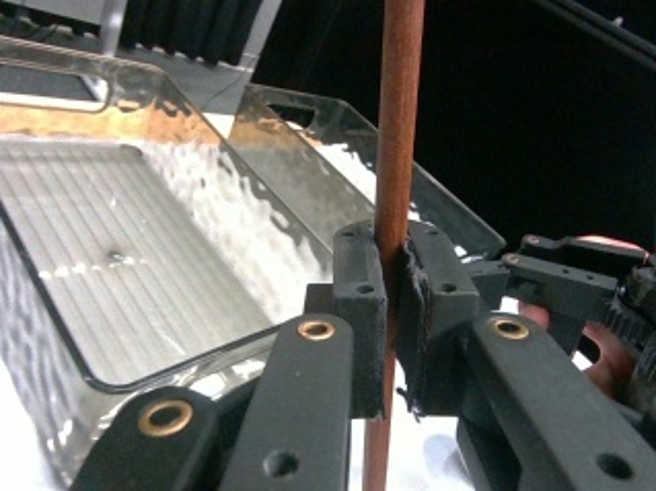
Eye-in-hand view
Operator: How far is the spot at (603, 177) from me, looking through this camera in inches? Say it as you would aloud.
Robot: thirty-eight inches
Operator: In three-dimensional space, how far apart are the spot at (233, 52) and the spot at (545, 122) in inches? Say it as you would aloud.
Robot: seventy-six inches
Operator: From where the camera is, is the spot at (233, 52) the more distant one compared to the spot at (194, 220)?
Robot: yes
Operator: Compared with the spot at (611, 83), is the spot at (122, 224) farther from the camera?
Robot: no
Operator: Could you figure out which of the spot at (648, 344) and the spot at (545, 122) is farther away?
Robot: the spot at (545, 122)
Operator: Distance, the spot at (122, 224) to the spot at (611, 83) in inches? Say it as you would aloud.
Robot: forty-one inches
